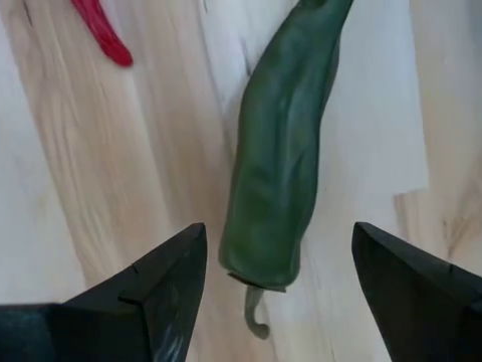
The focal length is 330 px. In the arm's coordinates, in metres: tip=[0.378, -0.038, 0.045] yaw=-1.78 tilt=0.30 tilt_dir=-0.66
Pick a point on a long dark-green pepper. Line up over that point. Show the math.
Long dark-green pepper: pixel (282, 172)
Where the gripper would land: (273, 228)
Offset right in the picture: about 0.004 m
Offset up in the picture: about 0.021 m
Picture right, in the arm's axes = (cos(yaw), sin(yaw)) = (cos(-1.78), sin(-1.78)) = (-0.208, -0.978)
Picture up, in the arm's axes = (-sin(yaw), cos(yaw)) = (0.978, -0.208)
Move = offset right * picture right + offset up * picture up = 0.004 * (-0.208, -0.978) + 0.021 * (0.978, -0.208) = (0.020, -0.008) m
Target = tip + move = (0.378, -0.038) + (0.020, -0.008) = (0.398, -0.046) m
Distance to move = sqrt(0.020^2 + (-0.008)^2) = 0.022 m
Lined up before the move (within 0.02 m)? 0.022 >= 0.02, so no
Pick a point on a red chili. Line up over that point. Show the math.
Red chili: pixel (101, 29)
Where the gripper would land: (273, 228)
Offset right in the picture: about -0.067 m
Offset up in the picture: about 0.078 m
Picture right, in the arm's axes = (cos(yaw), sin(yaw)) = (cos(-1.78), sin(-1.78)) = (-0.208, -0.978)
Picture up, in the arm's axes = (-sin(yaw), cos(yaw)) = (0.978, -0.208)
Move = offset right * picture right + offset up * picture up = -0.067 * (-0.208, -0.978) + 0.078 * (0.978, -0.208) = (0.090, 0.049) m
Target = tip + move = (0.378, -0.038) + (0.090, 0.049) = (0.468, 0.011) m
Distance to move = sqrt(0.090^2 + 0.049^2) = 0.102 m
Lined up before the move (within 0.02 m)? 0.102 >= 0.02, so no
